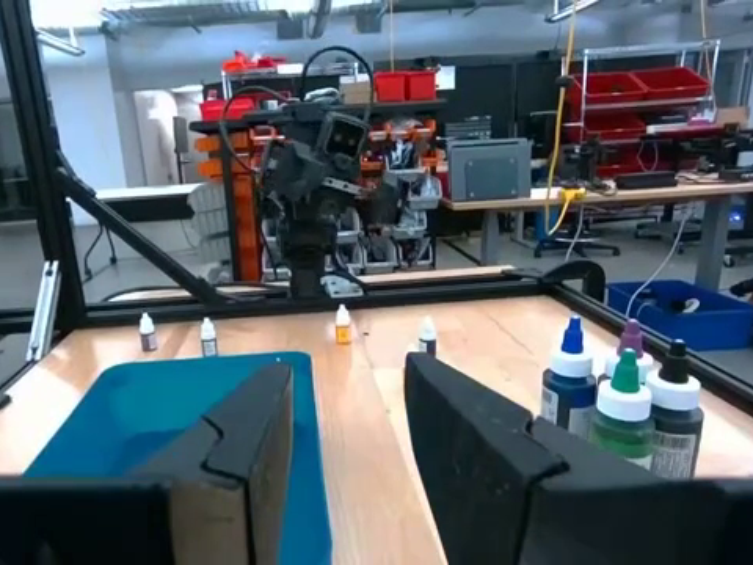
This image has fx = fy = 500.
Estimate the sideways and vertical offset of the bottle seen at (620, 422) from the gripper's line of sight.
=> 0.176 m to the right, 0.123 m down
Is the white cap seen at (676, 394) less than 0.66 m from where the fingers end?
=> Yep
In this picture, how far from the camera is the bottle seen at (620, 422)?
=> 0.293 m
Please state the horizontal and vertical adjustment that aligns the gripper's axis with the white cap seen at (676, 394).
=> 0.217 m to the right, 0.113 m down
